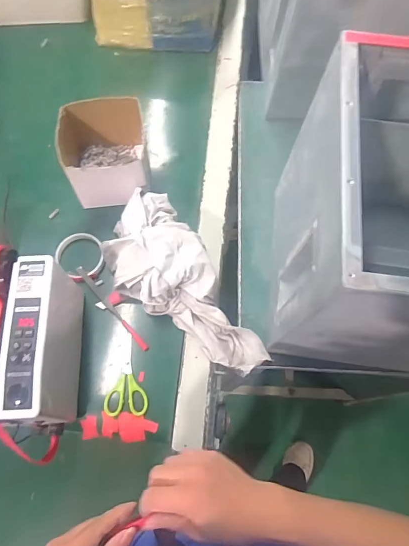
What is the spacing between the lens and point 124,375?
1.891 ft

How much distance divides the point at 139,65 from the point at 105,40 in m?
0.086

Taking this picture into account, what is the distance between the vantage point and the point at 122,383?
1.871ft

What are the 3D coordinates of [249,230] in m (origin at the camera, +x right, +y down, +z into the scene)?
(0.080, -0.075, 0.692)

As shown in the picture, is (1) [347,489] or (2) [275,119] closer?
(2) [275,119]

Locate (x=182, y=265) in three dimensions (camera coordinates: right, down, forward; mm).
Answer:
(-34, -11, 582)

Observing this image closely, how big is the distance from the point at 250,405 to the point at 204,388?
67.8 cm

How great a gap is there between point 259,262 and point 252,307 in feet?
0.261

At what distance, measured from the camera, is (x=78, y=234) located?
66.3cm

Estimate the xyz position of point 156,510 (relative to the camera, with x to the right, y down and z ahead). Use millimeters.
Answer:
(-43, 209, 326)

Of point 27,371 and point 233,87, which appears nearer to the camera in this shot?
point 27,371

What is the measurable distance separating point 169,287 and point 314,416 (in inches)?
39.27

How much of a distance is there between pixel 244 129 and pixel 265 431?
909 millimetres

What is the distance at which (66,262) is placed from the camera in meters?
0.657

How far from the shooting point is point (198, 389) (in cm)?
57.5

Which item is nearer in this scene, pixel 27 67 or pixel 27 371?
pixel 27 371

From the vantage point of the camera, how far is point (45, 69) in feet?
2.667

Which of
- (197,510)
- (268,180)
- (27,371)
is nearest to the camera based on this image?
(197,510)

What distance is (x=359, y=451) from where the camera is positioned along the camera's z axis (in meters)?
1.302

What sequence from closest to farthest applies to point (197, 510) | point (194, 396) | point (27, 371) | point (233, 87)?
1. point (197, 510)
2. point (27, 371)
3. point (194, 396)
4. point (233, 87)

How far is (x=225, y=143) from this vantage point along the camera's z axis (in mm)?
747

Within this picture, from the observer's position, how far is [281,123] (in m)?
0.765

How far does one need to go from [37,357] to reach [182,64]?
714mm
